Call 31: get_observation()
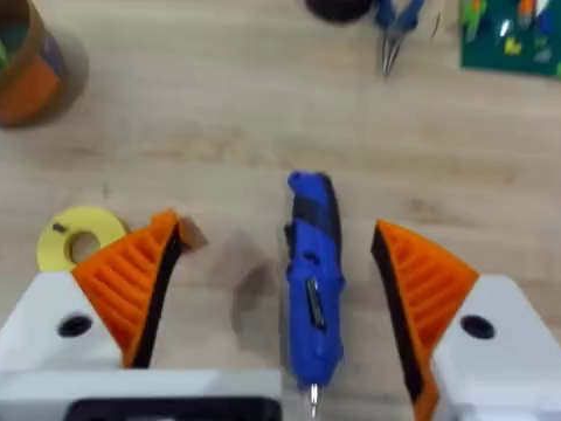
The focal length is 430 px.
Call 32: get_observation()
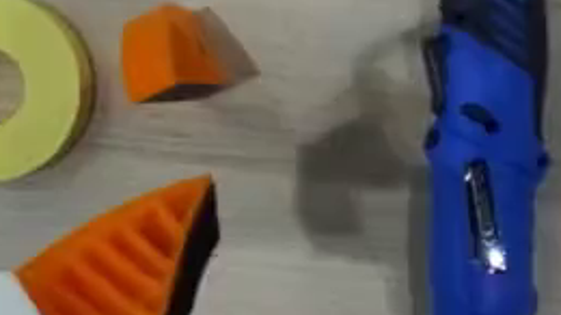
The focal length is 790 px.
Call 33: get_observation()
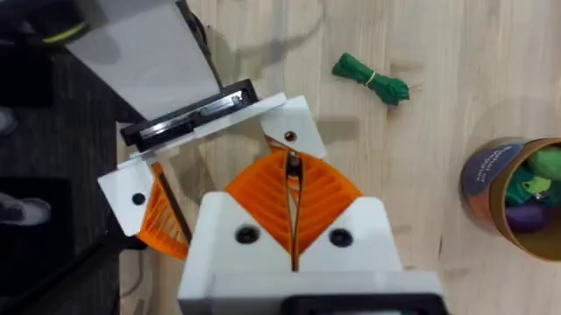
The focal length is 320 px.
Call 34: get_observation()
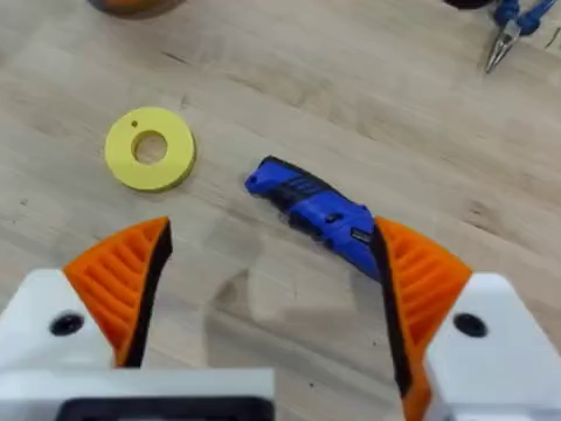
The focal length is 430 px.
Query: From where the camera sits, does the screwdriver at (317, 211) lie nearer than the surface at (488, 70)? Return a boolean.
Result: true
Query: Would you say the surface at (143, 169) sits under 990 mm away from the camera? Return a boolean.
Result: true
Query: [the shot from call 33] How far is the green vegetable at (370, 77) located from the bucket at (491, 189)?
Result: 192 mm
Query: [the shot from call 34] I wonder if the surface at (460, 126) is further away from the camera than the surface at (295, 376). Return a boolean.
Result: true
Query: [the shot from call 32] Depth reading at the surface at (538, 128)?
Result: 337 mm
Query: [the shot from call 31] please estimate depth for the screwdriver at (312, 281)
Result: 396 mm
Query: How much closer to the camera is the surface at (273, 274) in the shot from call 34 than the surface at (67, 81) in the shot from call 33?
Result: 806 mm
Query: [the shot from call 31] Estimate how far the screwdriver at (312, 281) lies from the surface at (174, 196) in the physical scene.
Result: 174 mm
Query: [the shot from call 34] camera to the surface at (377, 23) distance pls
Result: 499 mm
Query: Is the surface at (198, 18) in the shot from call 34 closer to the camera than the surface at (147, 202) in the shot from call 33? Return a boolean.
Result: false
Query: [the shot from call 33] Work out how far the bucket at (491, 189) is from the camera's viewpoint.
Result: 367 mm
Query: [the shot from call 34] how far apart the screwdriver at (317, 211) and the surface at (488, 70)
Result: 270 mm
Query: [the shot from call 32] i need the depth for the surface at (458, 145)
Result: 335 mm
